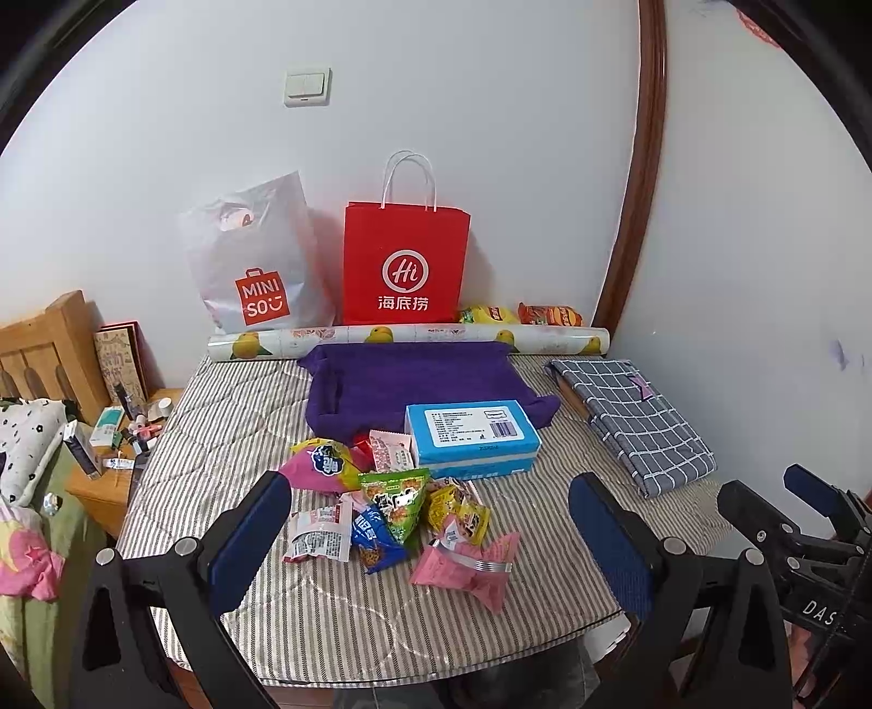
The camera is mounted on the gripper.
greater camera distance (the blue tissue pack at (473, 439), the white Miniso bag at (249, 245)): the white Miniso bag
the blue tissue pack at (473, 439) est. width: 0.099 m
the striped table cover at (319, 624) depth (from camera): 0.232 m
